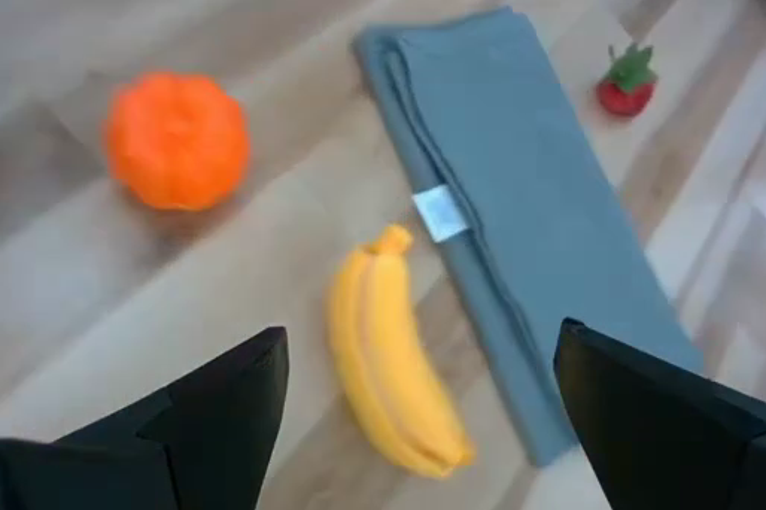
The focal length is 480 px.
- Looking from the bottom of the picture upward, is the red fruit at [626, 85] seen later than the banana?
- yes
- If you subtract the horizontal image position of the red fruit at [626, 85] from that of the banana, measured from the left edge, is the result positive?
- no
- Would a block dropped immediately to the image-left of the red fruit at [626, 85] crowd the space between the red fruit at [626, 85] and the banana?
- yes
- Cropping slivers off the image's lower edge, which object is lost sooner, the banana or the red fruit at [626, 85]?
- the banana
